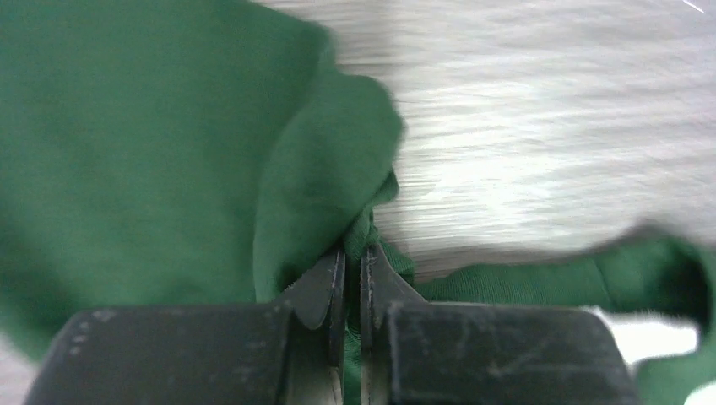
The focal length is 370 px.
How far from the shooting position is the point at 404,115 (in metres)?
0.15

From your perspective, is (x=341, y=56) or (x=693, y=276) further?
(x=693, y=276)

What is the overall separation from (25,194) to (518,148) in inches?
7.95

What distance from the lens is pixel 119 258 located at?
157 millimetres

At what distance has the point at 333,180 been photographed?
128mm

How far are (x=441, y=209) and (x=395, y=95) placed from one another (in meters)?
0.05

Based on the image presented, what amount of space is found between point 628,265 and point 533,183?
0.180 feet

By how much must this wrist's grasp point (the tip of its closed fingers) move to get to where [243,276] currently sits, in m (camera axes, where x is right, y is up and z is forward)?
(-0.049, -0.015, 0.016)

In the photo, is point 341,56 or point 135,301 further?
point 135,301

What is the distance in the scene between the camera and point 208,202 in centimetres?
15.2

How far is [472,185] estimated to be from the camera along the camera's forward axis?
0.16 m

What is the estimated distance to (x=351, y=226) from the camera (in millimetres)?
129

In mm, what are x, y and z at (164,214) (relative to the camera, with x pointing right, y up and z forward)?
(-81, -5, 152)

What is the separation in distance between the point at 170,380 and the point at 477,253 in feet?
0.52

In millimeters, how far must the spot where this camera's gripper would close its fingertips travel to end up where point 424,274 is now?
44

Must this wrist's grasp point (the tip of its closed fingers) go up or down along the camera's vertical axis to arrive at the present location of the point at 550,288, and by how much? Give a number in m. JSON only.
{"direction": "down", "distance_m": 0.020}

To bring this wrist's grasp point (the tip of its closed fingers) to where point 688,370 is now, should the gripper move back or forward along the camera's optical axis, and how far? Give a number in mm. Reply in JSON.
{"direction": "forward", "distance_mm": 25}

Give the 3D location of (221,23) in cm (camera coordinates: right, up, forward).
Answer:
(-4.8, 6.4, 12.8)

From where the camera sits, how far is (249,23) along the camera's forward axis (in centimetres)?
12.9

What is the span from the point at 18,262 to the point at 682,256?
11.21 inches

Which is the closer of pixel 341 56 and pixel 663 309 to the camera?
pixel 341 56

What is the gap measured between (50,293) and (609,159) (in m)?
0.25

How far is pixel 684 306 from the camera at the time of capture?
16.4 centimetres

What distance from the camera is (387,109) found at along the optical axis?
0.448 feet

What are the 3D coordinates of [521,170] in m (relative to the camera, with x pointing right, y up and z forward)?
(0.070, 0.014, 0.155)
